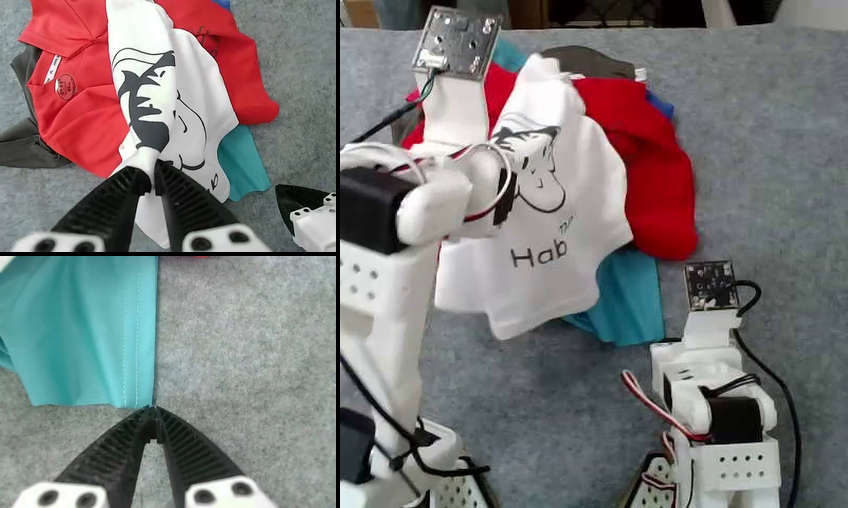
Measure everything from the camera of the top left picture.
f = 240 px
In terms of distance from the camera, does point <84, 141> exceed point <123, 195>? Write 1 for yes and 0 for no.
1

Give the depth of the teal shirt located at <244, 160> relative to the camera. I need it in centimeters. Tell me briefly.
It's about 36.4 centimetres away.

What's the depth of the dark grey shirt located at <23, 142> in this frame, in centimeters? Tell me briefly.
It's roughly 36.0 centimetres from the lens.

Tell me the distance between the camera and point <218, 52>. I need it in centimeters. Tell me briefly.
Maybe 38.8 centimetres.

Camera-to-point <286, 102> range, in centimeters? Tell me briefly.
That's 38.8 centimetres.

Distance of point <32, 226> from the lens, in centimeters? Tell me briefly.
Point <32, 226> sits about 34.4 centimetres away.

Distance between point <218, 52> and the teal shirt located at <244, 160> please
I need it in centimeters. Tell me briefly.
~17.8 centimetres

Can you tell how far point <308, 114> is from the camera, in centimeters? Tell me briefly.
37.9 centimetres or so.

